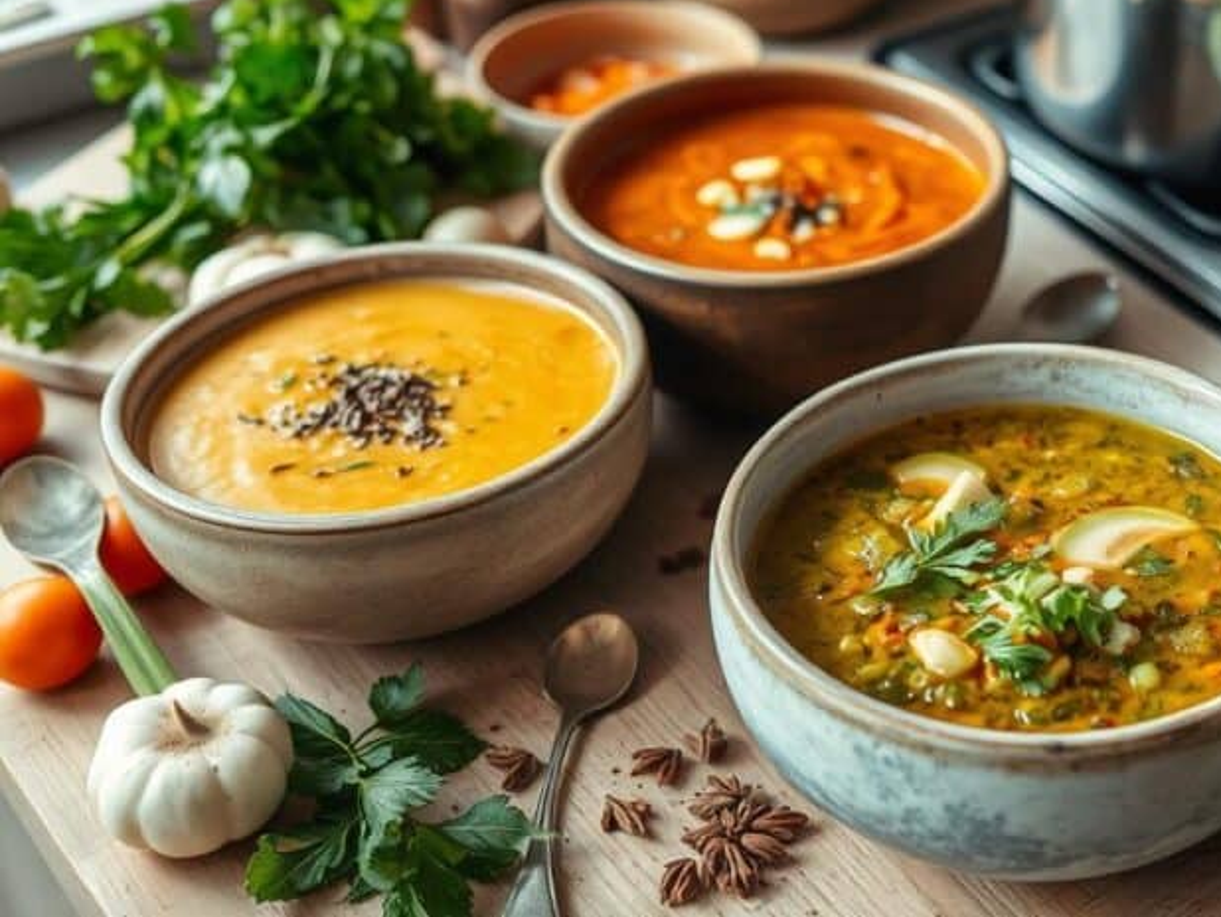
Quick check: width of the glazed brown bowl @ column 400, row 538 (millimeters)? Looks like 170 mm.
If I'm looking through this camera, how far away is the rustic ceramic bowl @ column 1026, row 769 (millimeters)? Close to 900 mm.
